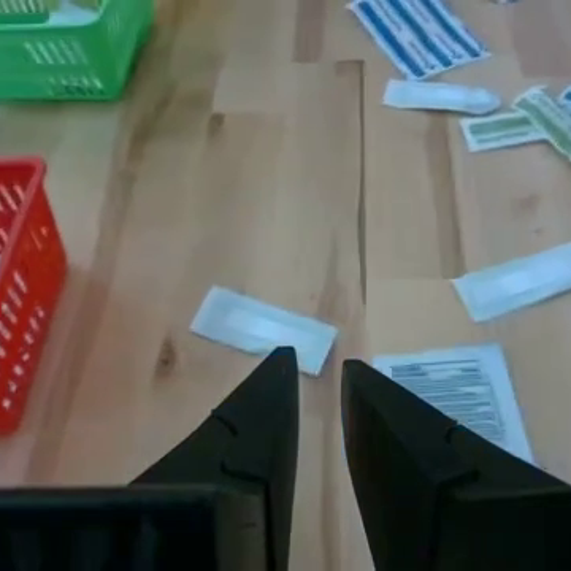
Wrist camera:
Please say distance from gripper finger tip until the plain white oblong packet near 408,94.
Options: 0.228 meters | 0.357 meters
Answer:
0.228 meters
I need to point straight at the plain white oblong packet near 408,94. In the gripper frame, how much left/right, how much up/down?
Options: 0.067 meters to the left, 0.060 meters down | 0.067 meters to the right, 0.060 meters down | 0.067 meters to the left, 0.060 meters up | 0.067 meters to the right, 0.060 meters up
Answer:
0.067 meters to the right, 0.060 meters up
